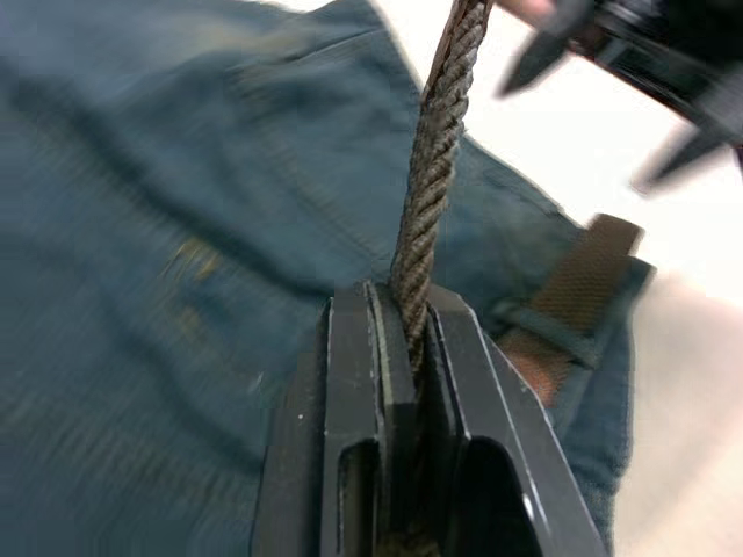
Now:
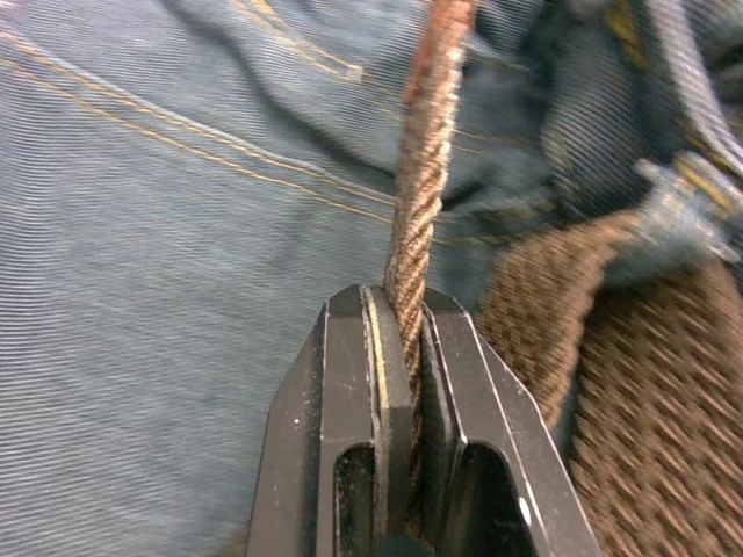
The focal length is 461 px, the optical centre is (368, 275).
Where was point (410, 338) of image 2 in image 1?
moved
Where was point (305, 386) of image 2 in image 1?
on the gripper
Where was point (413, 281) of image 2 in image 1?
moved
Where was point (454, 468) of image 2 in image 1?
on the gripper
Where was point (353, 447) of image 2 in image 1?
on the gripper
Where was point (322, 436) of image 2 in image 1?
on the gripper
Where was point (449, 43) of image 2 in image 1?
moved
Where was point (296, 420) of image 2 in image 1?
on the gripper
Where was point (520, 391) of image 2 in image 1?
on the gripper
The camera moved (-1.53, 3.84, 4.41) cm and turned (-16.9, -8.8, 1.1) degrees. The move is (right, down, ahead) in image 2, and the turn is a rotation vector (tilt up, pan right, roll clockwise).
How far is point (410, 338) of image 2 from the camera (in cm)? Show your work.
Same point in image 1: it moved, so can't triangulate
Depth by eye ≈ 7.1 cm
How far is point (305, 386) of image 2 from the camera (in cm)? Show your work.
Same point in image 1: it moves with the camera, so can't triangulate
Depth by eye ≈ 6.4 cm
